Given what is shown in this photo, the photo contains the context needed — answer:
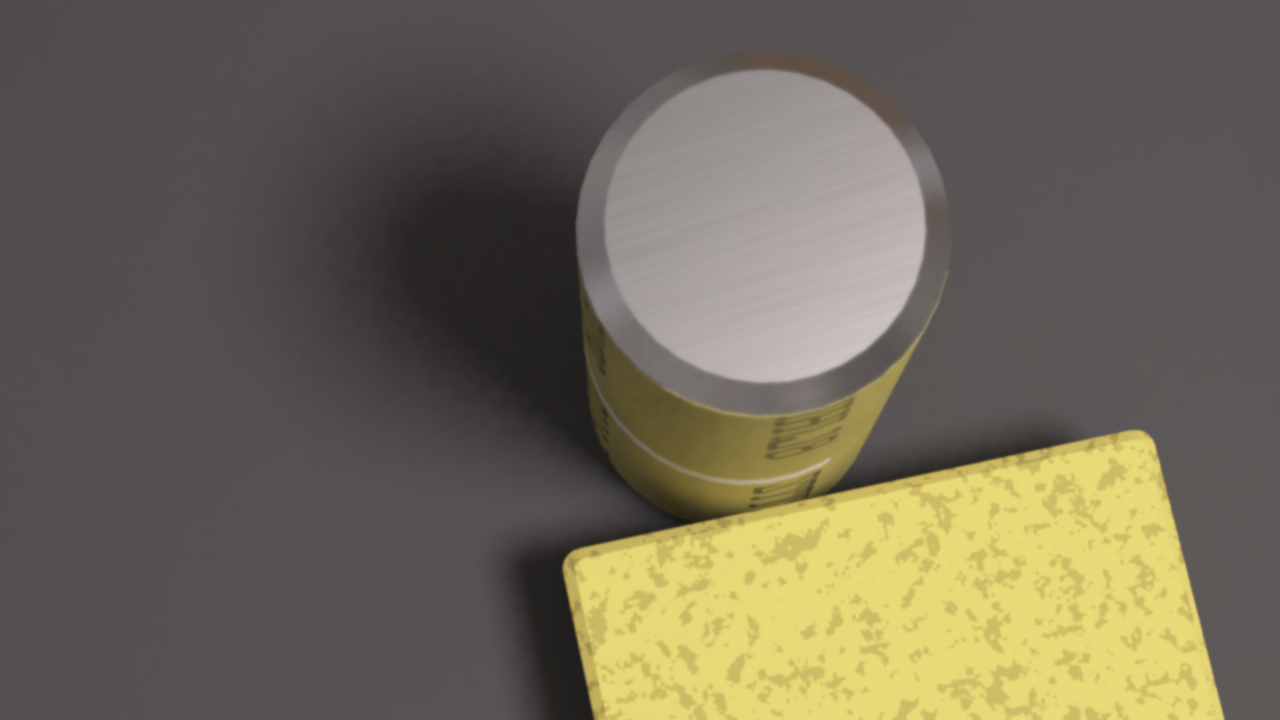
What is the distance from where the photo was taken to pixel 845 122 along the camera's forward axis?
398 millimetres

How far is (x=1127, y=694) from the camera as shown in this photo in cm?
48.2

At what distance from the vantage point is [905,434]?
52.6 centimetres

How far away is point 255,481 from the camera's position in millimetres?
524

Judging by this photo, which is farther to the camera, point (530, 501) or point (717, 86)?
point (530, 501)

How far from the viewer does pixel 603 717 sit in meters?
0.481

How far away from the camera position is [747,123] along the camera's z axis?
0.398m

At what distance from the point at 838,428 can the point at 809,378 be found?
34mm

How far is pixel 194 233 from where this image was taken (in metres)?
0.533

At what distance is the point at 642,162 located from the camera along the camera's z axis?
0.397 metres

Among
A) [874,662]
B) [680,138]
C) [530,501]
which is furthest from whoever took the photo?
[530,501]

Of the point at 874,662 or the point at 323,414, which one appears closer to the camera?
the point at 874,662

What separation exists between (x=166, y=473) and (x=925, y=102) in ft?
0.522

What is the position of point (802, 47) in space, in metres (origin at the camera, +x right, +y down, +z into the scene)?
(0.031, -0.060, 0.540)

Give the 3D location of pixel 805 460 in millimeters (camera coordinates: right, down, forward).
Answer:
(26, 16, 446)

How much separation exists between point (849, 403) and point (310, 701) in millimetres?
156

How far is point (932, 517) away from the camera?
48.7cm

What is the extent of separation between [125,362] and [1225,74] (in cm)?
21.5

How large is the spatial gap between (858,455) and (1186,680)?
7.7 centimetres

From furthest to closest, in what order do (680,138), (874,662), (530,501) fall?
(530,501) → (874,662) → (680,138)

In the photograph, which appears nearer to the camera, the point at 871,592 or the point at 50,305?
the point at 871,592

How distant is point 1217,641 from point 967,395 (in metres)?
0.064

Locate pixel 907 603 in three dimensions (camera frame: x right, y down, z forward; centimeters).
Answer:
(4.6, 4.2, 48.5)
